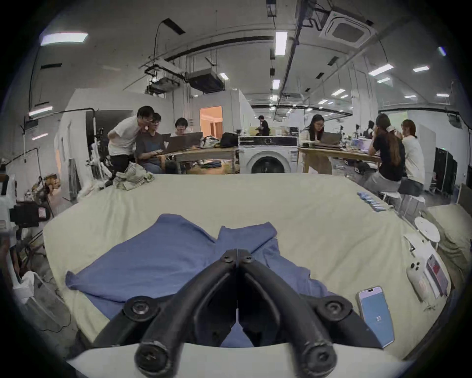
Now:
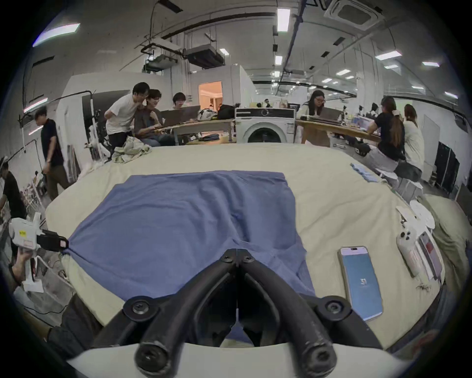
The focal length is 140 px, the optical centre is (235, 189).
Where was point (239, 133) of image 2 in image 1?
[242, 163]
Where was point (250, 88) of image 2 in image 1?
[249, 113]
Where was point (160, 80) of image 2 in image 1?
[162, 103]
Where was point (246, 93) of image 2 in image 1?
[245, 117]
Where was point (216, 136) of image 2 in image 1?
[218, 163]
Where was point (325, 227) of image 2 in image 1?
[341, 270]
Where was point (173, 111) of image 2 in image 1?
[175, 137]
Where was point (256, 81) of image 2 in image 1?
[254, 105]
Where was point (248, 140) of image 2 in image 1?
[252, 169]
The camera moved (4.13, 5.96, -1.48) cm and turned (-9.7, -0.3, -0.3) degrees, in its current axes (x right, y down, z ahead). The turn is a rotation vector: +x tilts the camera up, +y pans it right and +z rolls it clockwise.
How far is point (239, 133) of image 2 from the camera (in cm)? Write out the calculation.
Same point in image 1: (242, 163)
Lens distortion: small
Corrected for the turn = (242, 163) rotated by (9.7, 0.3, 0.3) degrees = (243, 137)
Disparity in x = 243 - 239 = 4 px, too small to triangulate
Depth: about 135.2 cm
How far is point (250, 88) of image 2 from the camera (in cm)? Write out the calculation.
Same point in image 1: (249, 113)
Lens distortion: too large to triangulate
Depth: about 600.0 cm
